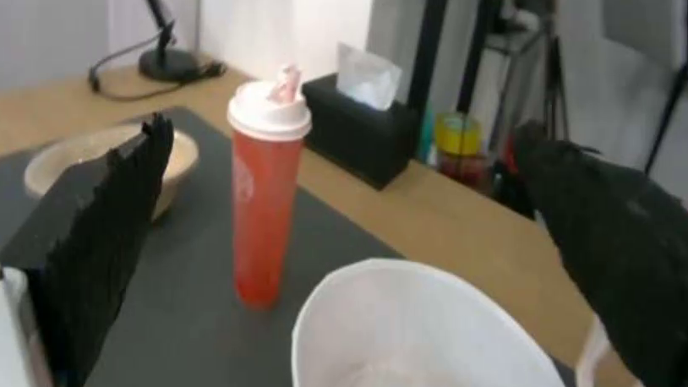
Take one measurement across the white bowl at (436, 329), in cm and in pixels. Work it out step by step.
Physical size ~ 21.3 cm
Endpoints: (293, 329), (524, 330)
Apparent size = sqrt((524 - 293)**2 + (330 - 329)**2) = 231 px
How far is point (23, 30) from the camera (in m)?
1.148
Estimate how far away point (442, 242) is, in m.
0.682
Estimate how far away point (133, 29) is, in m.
1.320
